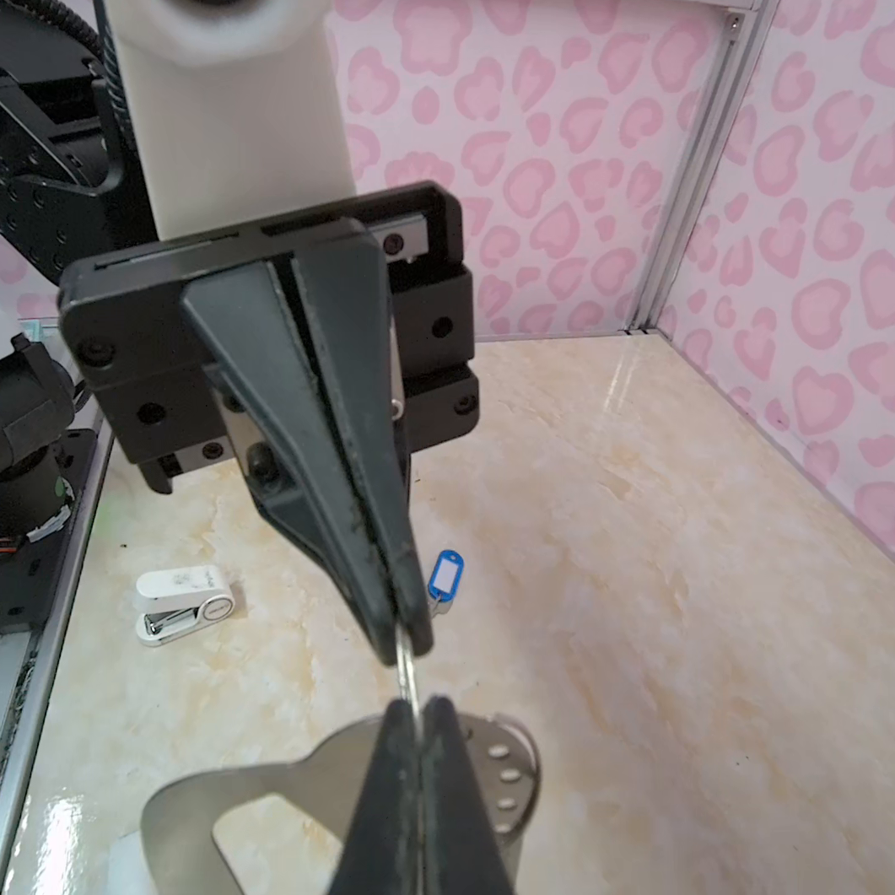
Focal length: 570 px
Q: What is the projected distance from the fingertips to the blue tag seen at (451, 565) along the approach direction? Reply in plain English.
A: 305 millimeters.
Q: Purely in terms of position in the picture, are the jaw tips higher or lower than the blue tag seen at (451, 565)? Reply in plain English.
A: The jaw tips are lower in the picture.
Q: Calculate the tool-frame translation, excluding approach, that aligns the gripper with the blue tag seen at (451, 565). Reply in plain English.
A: The alignment correction needed for the blue tag seen at (451, 565) in the end effector's frame is 34 millimeters right and 235 millimeters down.
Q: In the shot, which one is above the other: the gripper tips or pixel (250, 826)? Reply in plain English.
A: The gripper tips appear above pixel (250, 826) in the shot.
